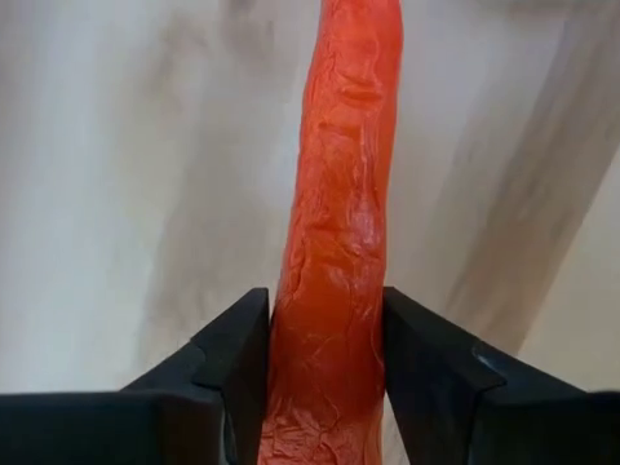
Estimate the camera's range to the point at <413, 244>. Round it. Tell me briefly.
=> About 14cm.
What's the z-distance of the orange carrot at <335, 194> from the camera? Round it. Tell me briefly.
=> I'd say 9cm.
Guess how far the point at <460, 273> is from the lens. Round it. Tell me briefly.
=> Around 14cm.
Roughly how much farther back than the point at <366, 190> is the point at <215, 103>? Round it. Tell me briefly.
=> Roughly 5cm.
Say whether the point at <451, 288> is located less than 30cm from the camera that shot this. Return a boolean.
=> true
